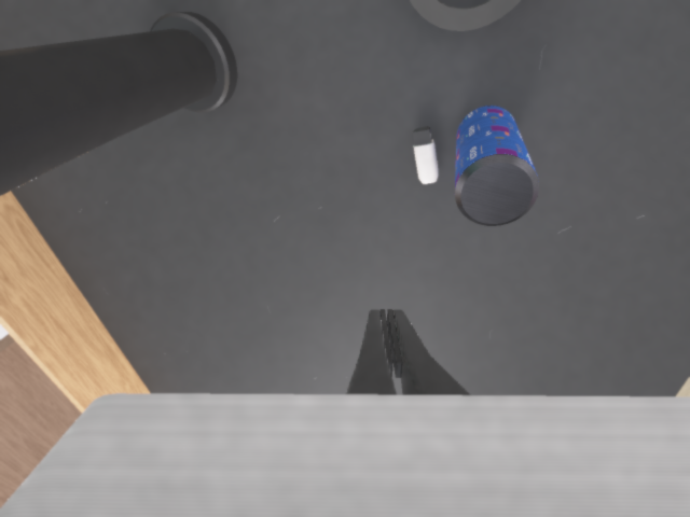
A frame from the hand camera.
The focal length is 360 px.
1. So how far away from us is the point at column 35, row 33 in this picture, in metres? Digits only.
0.403
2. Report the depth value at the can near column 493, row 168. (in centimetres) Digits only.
23.2
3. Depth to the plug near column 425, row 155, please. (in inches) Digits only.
14.0
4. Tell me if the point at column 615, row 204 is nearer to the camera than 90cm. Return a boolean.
true
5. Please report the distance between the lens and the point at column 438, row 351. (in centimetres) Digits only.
53.7
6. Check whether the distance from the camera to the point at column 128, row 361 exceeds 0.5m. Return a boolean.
true
